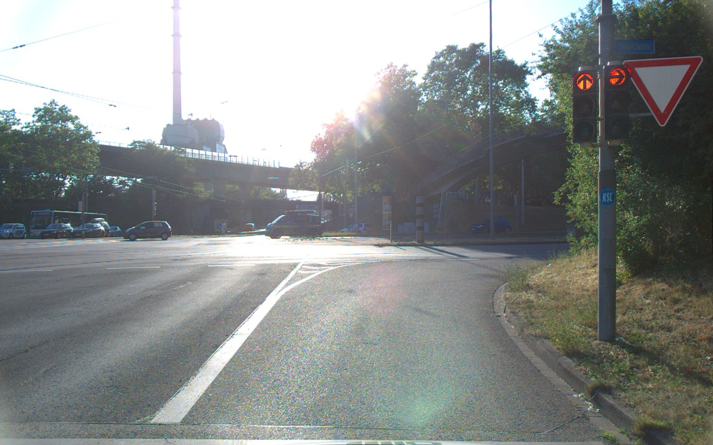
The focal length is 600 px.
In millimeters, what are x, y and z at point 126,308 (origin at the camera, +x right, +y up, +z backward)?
(-4032, -1465, -10249)

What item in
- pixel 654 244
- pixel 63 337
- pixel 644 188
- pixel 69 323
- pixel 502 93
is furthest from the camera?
pixel 502 93

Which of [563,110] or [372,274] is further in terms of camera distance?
[372,274]

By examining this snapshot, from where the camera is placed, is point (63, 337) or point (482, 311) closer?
point (63, 337)

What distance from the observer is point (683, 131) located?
918 cm

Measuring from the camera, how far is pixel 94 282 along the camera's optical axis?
1421 cm

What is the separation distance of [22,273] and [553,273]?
554 inches

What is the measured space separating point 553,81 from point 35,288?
39.0ft

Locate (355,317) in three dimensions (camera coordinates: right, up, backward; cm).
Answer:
(-10, -146, -929)

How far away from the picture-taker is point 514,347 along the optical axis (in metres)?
7.36

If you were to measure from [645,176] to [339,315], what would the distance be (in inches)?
255

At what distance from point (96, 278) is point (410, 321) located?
9579mm

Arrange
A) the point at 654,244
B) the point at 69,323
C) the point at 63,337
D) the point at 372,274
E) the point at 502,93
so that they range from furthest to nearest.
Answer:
1. the point at 502,93
2. the point at 372,274
3. the point at 654,244
4. the point at 69,323
5. the point at 63,337

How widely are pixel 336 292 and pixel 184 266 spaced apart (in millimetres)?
7963

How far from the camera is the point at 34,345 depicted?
23.8 ft

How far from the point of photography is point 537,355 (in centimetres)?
698

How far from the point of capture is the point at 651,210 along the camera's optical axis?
9.56 metres

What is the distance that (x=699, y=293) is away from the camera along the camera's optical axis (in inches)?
331

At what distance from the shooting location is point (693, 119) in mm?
8465

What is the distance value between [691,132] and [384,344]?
5.39 metres

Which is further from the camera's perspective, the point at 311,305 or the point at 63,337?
the point at 311,305

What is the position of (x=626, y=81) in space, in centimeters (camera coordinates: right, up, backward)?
(296, 147, -672)

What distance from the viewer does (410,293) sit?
1234cm
